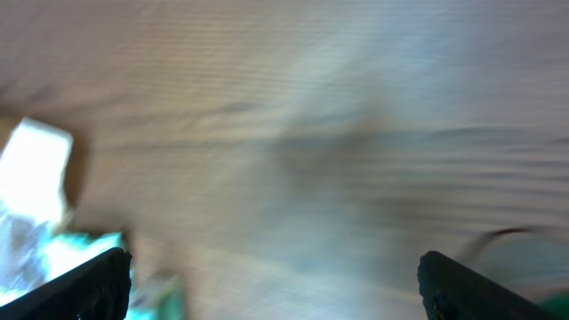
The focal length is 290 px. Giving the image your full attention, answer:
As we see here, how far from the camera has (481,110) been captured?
0.549ft

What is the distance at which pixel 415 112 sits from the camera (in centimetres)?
17.7

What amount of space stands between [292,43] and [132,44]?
12.7 centimetres

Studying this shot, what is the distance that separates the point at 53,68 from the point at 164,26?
0.118 metres

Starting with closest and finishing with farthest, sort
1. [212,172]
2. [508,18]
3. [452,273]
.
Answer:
[452,273]
[508,18]
[212,172]

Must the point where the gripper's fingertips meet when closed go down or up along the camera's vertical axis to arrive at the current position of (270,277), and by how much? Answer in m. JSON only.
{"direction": "down", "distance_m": 0.059}

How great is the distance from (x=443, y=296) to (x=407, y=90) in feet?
0.420

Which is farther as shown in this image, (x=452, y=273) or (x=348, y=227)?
(x=348, y=227)

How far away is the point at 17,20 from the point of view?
249 mm

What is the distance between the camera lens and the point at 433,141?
0.582ft

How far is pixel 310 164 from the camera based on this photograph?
0.201 meters

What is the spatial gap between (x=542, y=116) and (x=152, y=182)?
270mm

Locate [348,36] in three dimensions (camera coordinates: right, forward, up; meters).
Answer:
(0.041, 0.180, 0.076)

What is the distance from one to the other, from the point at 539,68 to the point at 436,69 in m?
0.051

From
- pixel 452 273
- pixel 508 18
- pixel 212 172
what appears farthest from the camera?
pixel 212 172

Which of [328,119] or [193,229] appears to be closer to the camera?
[328,119]

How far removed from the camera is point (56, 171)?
22.5 cm

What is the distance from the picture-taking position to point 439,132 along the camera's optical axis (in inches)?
6.91

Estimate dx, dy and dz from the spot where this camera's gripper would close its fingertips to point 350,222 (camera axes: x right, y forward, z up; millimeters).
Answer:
(48, 106, -10)

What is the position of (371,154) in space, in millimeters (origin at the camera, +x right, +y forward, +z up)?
(58, 189, 3)

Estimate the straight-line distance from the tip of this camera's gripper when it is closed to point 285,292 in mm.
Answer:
148

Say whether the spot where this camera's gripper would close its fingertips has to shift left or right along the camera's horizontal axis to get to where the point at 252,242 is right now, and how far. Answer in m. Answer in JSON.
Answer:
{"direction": "left", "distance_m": 0.023}

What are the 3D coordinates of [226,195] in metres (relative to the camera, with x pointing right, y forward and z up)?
(-0.043, 0.223, -0.028)

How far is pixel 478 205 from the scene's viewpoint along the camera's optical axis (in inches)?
6.96

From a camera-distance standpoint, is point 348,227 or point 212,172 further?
point 212,172

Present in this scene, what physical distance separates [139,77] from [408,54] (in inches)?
7.72

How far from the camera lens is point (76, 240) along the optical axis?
0.243 m
